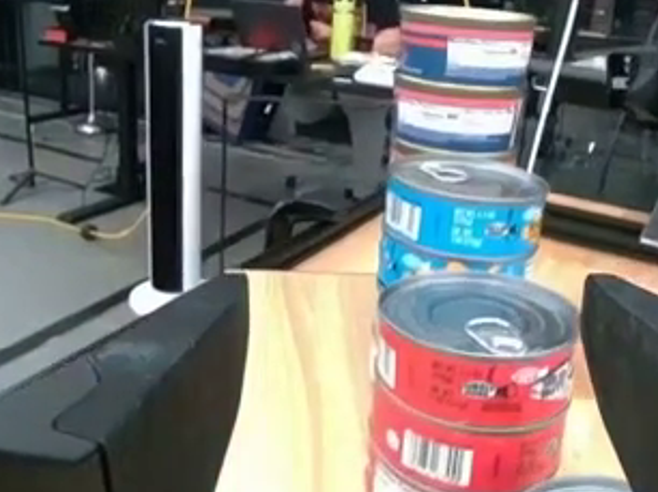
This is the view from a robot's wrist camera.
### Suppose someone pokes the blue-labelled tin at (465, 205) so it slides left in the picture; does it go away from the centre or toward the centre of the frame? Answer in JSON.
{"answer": "toward the centre"}

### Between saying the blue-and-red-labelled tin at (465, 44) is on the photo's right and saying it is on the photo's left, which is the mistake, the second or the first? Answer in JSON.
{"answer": "the second"}

